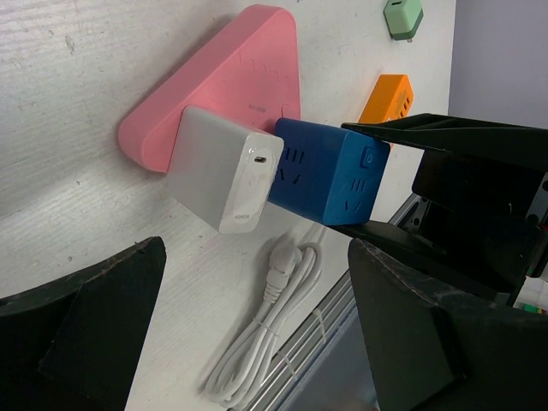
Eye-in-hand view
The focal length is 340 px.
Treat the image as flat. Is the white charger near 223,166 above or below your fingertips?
In the image, the white charger near 223,166 is above the fingertips.

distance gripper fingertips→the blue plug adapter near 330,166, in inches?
Something like 3.1 inches.

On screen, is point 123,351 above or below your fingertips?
In the frame, point 123,351 is below the fingertips.

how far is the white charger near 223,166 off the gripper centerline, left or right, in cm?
My estimate is 1.7 centimetres left.

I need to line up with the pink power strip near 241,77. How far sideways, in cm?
Roughly 1.2 centimetres left.

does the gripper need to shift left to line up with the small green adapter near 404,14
no

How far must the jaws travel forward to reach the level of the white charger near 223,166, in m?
0.041 metres ahead.

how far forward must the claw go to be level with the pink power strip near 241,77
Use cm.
Approx. 11.3 centimetres.

